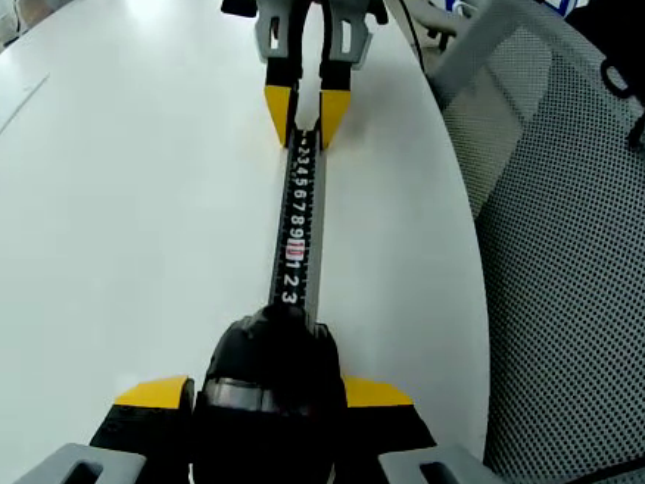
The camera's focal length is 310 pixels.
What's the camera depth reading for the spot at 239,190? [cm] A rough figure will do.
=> 22 centimeters.
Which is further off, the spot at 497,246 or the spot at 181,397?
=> The spot at 497,246.
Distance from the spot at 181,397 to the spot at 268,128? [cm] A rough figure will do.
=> 23 centimeters.
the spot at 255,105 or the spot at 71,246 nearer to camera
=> The spot at 71,246.
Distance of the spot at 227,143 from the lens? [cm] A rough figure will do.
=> 25 centimeters.
